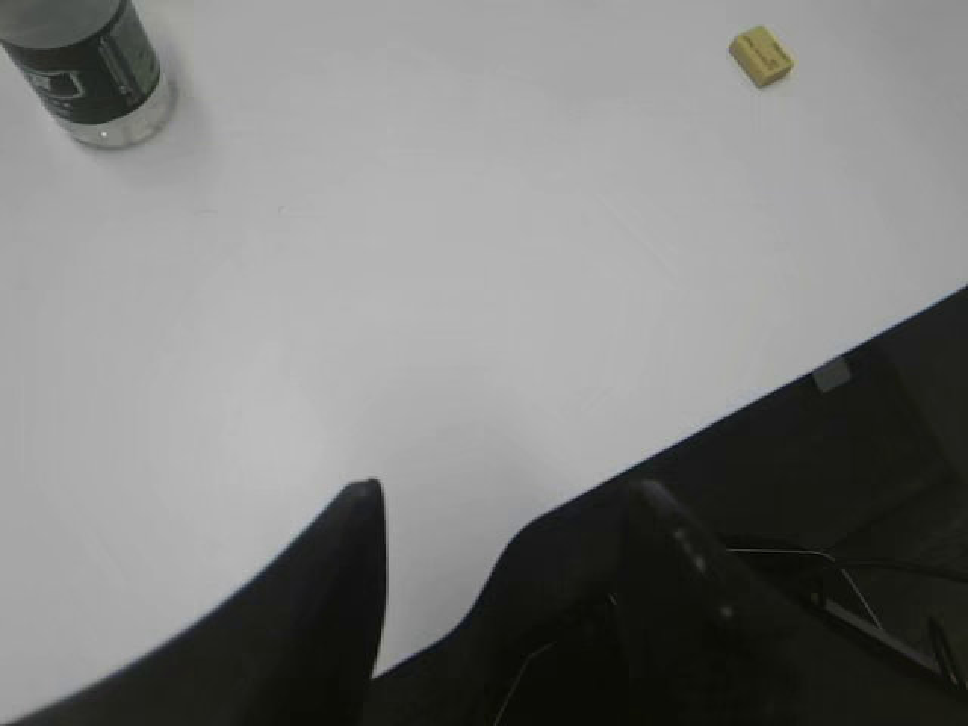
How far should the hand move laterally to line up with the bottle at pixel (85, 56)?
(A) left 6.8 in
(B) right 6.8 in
A
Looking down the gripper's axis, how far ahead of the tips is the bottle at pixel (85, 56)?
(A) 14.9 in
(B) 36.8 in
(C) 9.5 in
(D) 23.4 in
C
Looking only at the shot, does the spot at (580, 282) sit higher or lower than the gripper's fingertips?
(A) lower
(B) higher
B
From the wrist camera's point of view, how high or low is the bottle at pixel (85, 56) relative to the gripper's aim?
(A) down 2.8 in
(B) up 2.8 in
B
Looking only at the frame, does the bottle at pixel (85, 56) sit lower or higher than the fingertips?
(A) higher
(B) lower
A
